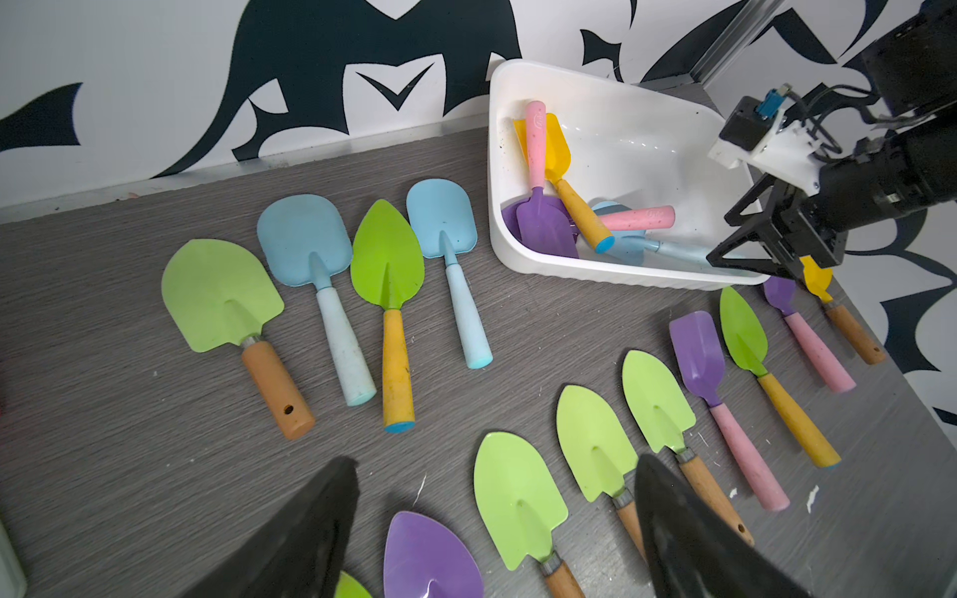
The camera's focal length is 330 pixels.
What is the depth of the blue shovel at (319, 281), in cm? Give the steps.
Actual size ≈ 20.1 cm
Edges: (287, 197), (366, 401)
Size in pixels = √((366 − 287)² + (401 − 197)²) = 219 px
Depth = focal length × actual size ÷ size in pixels = 330 × 20.1 ÷ 219 = 30.3 cm
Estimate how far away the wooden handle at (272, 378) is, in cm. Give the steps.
Actual size ≈ 8.2 cm
Edges: (253, 344), (303, 434)
Size in pixels = √((303 − 253)² + (434 − 344)²) = 103 px
Depth = focal length × actual size ÷ size in pixels = 330 × 8.2 ÷ 103 = 26.3 cm
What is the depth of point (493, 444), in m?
0.31
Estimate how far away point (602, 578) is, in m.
0.30
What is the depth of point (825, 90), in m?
0.51
